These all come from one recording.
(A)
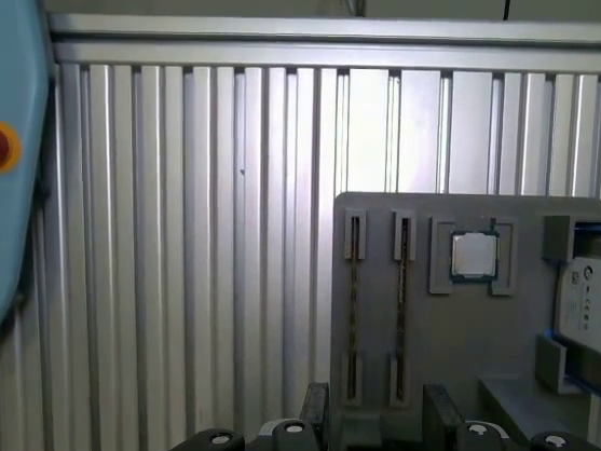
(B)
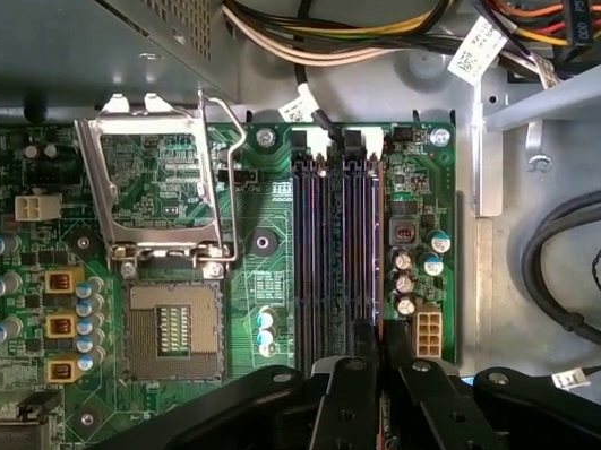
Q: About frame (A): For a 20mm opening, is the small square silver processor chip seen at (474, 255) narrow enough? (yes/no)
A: no
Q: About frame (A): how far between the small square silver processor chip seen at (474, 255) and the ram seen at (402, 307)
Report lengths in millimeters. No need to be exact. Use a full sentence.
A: Taking depth into account, the small square silver processor chip seen at (474, 255) and the ram seen at (402, 307) are 66mm apart.
